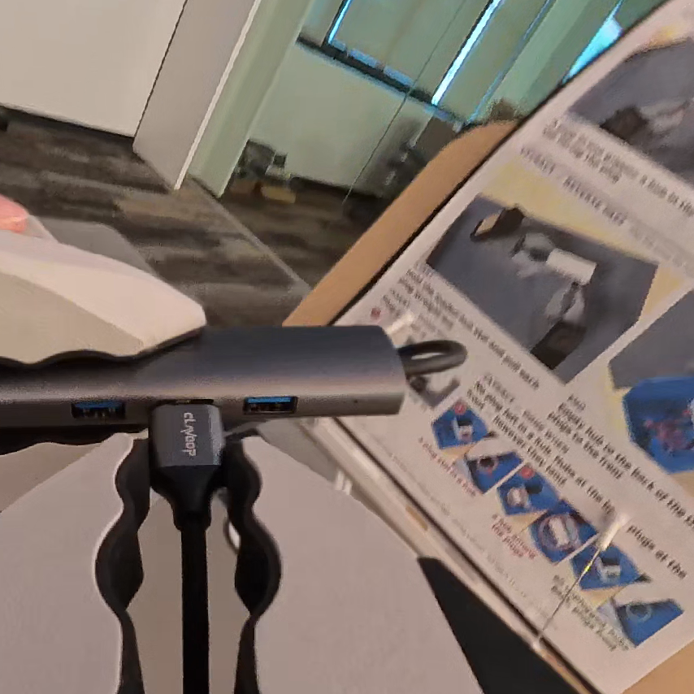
In three-dimensional space, how far apart are the spot at pixel (465, 51) and the spot at pixel (440, 25)? Measure in cm. No need to be exact. Answer in a sentence. My estimate is 48 centimetres.
How far away from the viewer does the spot at pixel (130, 442) sit? Measure in cm. No need to be exact. Tell me briefly. Approximately 11 centimetres.
Estimate how far from the lens the spot at pixel (372, 329) is. Measure in cm. No need to be exact. Tell me briefly. Roughly 17 centimetres from the viewpoint.
Tell me which of the spot at pixel (536, 538) and the spot at pixel (101, 111) sits nearer to the lens. Answer in a sentence. The spot at pixel (536, 538) is nearer.
State how much farther from the camera the spot at pixel (440, 25) is than the spot at pixel (403, 550). Measure in cm. No need to be exact. Tell me briefly. Around 517 centimetres, I think.
